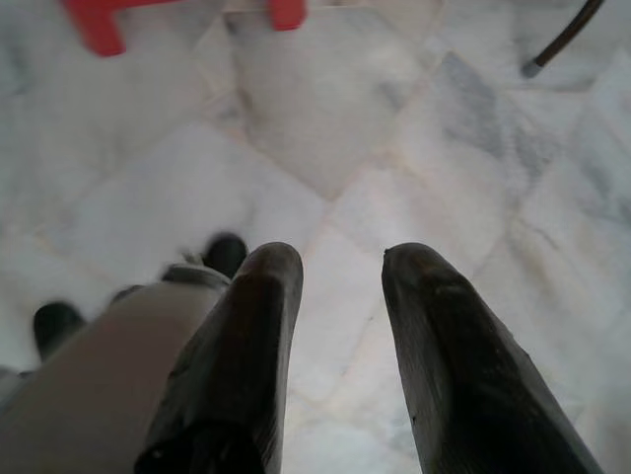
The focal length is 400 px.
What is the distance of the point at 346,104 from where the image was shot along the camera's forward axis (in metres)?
0.661

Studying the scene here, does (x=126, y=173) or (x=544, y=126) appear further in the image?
(x=544, y=126)

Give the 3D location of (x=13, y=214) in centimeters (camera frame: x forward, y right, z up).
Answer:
(59.0, -44.9, 2.6)

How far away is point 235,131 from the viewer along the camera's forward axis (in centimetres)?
63.5

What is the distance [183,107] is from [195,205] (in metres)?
0.156

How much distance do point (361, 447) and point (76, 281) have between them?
1.758ft

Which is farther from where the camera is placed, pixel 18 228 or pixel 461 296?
pixel 18 228

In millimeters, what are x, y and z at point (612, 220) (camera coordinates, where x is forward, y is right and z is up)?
(759, 573, 22)

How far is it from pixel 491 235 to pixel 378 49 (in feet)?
1.240

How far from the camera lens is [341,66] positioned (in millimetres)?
659

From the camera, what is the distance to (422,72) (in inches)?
26.81

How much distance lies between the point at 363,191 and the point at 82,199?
17.33 inches

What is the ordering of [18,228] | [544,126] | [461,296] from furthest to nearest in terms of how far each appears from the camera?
1. [544,126]
2. [18,228]
3. [461,296]

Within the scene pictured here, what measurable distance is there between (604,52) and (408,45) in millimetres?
403

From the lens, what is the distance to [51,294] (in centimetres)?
59.9

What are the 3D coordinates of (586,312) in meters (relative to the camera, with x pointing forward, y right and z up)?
(0.762, 0.524, -0.155)

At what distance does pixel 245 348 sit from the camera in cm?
5.6

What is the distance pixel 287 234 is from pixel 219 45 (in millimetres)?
319

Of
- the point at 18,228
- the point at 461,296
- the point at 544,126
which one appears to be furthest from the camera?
the point at 544,126

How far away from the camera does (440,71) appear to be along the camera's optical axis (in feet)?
2.251

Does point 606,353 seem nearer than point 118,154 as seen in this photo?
No

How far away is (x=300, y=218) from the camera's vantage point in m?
0.653

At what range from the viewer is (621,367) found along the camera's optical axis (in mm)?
793
